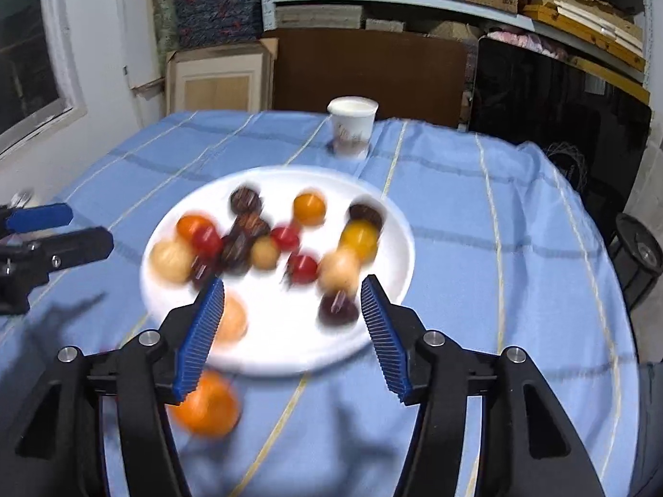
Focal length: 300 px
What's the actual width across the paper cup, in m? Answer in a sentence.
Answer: From the image, the width of the paper cup is estimated at 0.060 metres.
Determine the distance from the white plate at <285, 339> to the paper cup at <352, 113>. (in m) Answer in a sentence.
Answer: Measured point to point, the white plate at <285, 339> and the paper cup at <352, 113> are 0.313 metres apart.
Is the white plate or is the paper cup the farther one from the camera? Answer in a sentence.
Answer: Depth comparison of the white plate and the paper cup: the farther is the paper cup.
